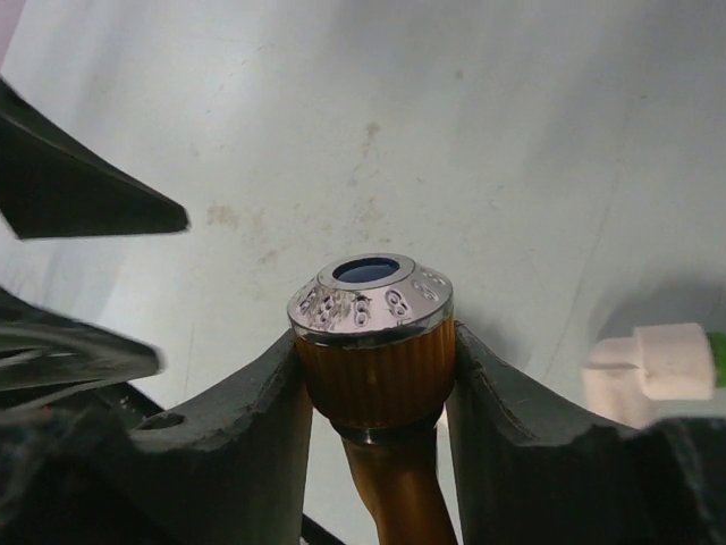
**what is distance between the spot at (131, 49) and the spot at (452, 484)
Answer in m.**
approximately 0.486 m

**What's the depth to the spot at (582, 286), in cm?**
approximately 28.1 cm

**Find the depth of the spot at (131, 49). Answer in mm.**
approximately 484 mm

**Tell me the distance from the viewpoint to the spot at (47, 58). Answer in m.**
approximately 0.543 m

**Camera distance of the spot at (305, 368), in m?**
approximately 0.114 m

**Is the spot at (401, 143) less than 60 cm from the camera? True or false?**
true

